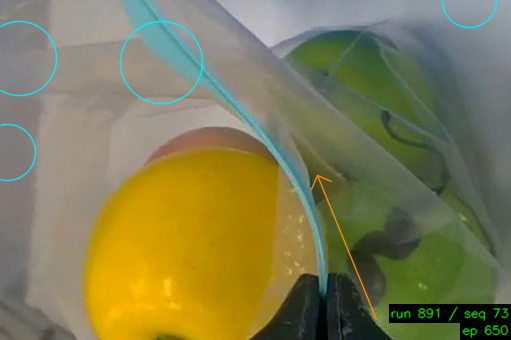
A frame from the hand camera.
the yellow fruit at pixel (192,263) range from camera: 16 cm
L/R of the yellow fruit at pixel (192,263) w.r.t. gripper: left
